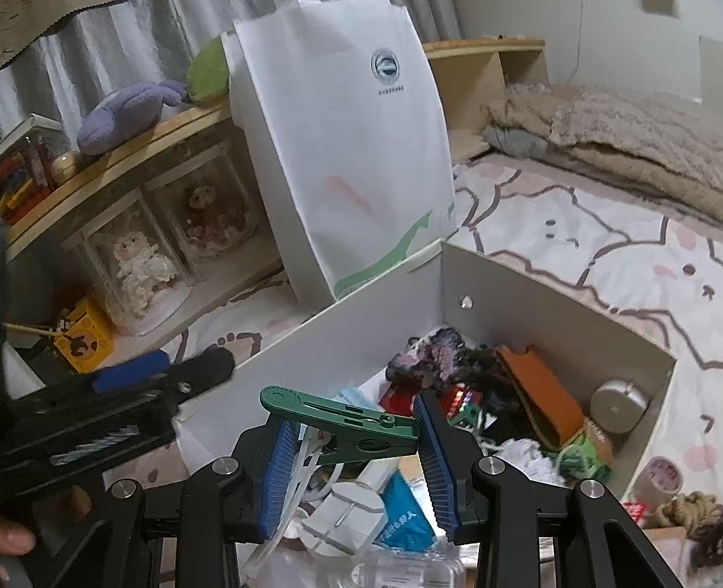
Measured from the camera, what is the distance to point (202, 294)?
550mm

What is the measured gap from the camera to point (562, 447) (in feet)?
0.756

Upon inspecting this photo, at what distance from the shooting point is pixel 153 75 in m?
0.552

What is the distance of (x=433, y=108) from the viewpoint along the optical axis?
427mm

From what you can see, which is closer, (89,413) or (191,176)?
(89,413)

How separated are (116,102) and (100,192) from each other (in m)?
0.194

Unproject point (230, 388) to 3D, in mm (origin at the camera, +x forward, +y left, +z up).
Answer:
(258, 105, -75)

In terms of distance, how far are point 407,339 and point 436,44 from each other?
64.2 centimetres

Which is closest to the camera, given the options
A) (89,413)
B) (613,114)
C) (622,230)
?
(89,413)

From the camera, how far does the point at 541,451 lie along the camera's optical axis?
0.228 m

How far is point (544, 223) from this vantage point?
1.726ft

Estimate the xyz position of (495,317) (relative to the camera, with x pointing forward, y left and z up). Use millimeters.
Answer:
(340, -138, -23)

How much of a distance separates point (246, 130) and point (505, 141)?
2.233 feet

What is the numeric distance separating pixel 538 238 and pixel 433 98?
26.8 centimetres

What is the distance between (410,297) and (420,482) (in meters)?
0.184

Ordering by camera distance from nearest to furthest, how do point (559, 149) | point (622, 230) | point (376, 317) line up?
point (376, 317), point (622, 230), point (559, 149)

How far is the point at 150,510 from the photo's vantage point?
57mm

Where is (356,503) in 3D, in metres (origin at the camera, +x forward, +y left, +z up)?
(0.215, 0.003, -0.148)

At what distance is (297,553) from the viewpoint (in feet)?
0.742

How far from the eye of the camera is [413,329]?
381mm

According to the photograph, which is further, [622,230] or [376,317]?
[622,230]

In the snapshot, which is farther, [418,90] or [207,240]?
[207,240]

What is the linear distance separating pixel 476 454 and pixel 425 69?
0.477m
